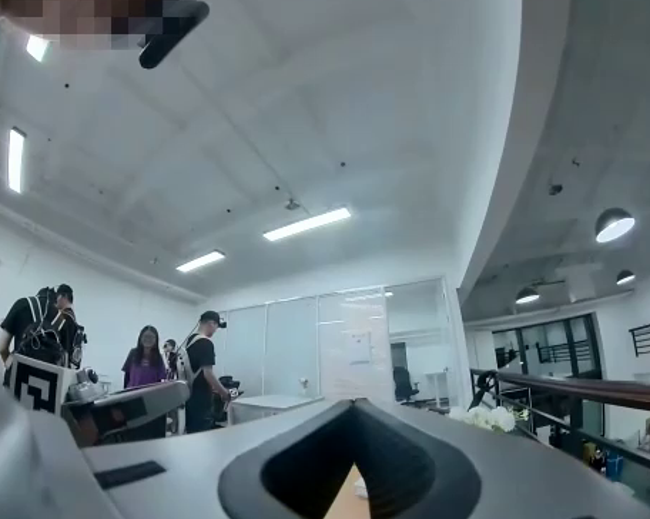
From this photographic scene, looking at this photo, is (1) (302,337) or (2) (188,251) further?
(2) (188,251)

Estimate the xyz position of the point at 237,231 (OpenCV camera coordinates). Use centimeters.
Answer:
(-170.7, -56.5, 417.4)

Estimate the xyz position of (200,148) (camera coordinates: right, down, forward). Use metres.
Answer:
(-1.758, -1.584, 2.794)

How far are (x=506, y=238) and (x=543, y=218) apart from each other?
834mm

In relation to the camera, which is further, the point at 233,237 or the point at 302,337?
the point at 233,237

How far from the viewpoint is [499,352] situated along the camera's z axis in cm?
453.9

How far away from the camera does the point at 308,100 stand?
227.9cm

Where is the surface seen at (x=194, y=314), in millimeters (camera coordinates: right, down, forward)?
(-3415, 1314, 5130)

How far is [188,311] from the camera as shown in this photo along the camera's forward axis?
5.021m

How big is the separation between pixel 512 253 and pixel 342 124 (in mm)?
4401

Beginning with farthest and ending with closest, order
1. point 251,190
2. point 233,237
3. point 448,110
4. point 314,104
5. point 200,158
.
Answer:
1. point 233,237
2. point 251,190
3. point 200,158
4. point 314,104
5. point 448,110

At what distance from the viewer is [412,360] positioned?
533.8cm

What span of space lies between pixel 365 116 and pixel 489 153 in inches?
68.88

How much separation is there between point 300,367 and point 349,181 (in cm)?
307.8

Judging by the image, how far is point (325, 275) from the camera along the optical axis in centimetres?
387.7

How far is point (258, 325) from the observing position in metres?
4.094

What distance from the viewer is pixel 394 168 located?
116.22 inches

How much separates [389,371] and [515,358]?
4.769 metres

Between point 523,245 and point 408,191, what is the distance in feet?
9.991

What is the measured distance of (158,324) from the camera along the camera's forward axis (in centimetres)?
426.1

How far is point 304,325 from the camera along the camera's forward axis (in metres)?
3.627

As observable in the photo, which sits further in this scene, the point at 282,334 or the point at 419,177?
the point at 282,334

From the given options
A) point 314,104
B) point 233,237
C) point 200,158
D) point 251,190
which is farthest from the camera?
point 233,237
